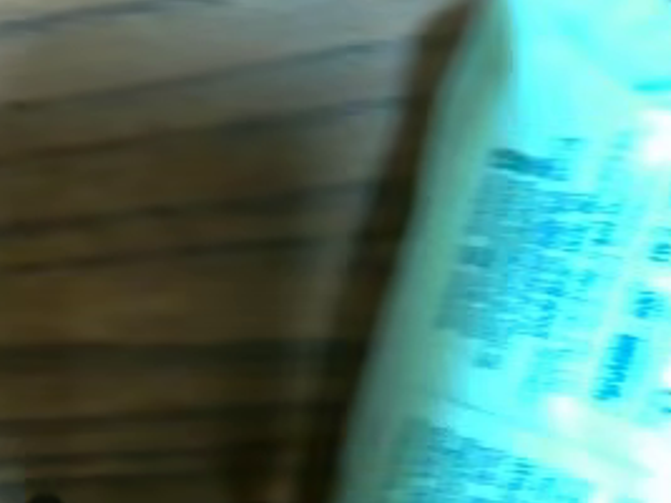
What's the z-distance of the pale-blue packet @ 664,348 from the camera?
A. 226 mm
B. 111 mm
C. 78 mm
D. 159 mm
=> C
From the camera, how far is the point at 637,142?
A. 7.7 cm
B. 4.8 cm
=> A
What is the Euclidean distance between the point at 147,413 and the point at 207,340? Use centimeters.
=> 1.2 cm.
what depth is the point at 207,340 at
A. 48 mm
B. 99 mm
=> B
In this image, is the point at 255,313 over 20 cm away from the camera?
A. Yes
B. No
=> B
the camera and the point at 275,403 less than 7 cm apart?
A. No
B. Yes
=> A
